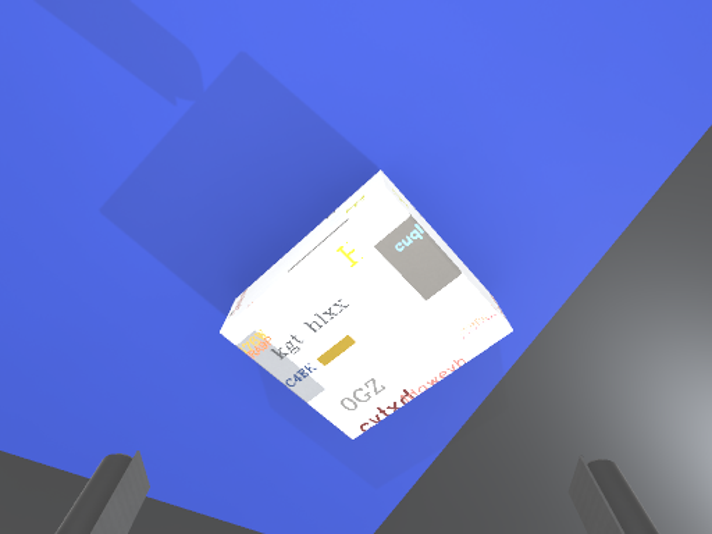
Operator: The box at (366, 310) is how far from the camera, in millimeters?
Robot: 134 millimeters.
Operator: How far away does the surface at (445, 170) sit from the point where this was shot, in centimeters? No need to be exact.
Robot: 14 centimeters.
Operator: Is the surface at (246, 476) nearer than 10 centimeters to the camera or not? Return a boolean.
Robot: False
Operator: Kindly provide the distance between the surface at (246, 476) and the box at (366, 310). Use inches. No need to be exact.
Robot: 5 inches.
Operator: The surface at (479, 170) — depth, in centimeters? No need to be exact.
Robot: 14 centimeters.
